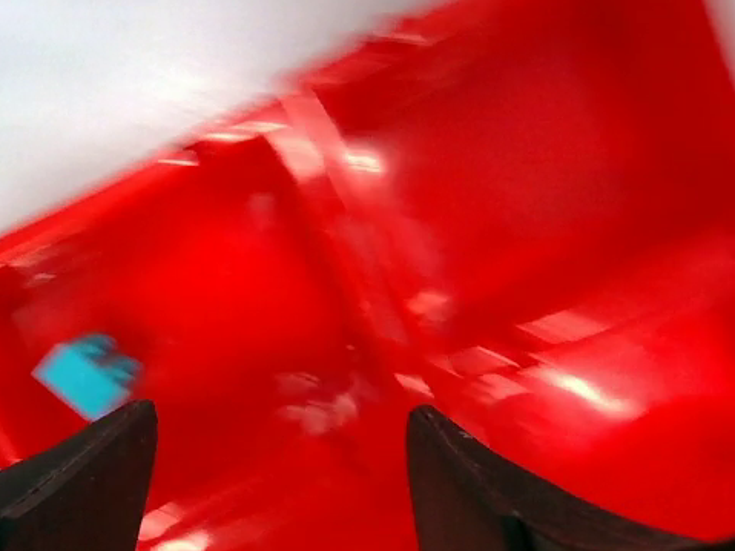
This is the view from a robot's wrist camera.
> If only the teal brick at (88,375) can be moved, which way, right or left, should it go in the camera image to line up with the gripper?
right
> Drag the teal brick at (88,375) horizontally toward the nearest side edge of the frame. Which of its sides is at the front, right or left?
left
